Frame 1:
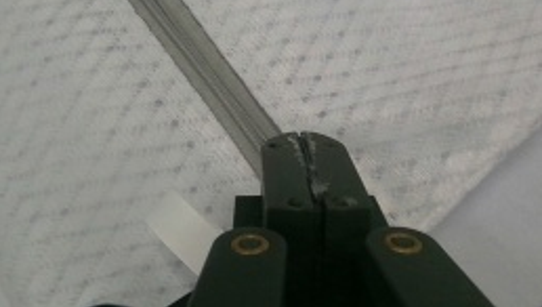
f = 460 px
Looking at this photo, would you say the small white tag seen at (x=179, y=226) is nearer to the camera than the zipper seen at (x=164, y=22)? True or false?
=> True
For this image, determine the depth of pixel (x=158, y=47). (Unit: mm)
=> About 128 millimetres
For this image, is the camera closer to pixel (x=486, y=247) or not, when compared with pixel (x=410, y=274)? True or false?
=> False
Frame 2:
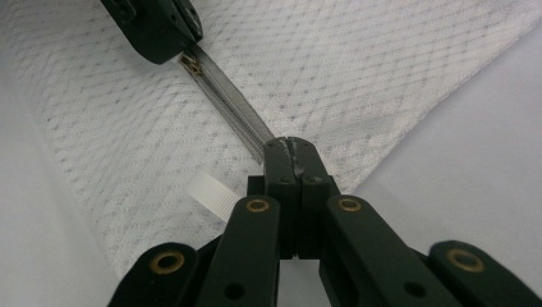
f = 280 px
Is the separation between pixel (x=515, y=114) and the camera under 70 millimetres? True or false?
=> False
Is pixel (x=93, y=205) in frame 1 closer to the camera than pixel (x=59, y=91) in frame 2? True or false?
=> True
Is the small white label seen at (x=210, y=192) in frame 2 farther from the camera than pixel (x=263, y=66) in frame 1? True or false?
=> False
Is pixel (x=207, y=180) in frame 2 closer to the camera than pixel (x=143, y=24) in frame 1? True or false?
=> True
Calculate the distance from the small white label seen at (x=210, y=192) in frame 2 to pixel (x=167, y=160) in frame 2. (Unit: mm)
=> About 36 millimetres
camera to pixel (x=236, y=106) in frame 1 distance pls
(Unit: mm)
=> About 105 millimetres
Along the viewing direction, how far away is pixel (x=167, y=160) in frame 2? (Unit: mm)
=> About 119 millimetres
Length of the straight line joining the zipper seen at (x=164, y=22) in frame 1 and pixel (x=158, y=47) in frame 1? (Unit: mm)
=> About 10 millimetres
